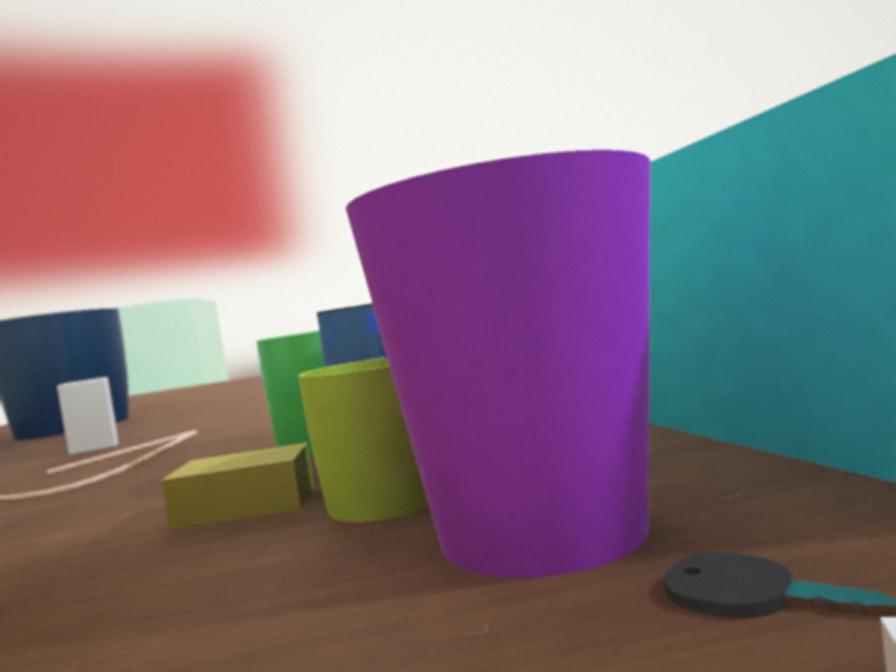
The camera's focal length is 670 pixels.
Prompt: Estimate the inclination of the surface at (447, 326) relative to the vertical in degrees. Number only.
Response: 7

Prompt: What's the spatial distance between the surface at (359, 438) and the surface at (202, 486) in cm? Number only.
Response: 7.6

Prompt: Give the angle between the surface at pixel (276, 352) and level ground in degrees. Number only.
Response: 89

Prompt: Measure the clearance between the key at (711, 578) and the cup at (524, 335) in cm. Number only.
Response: 1.7

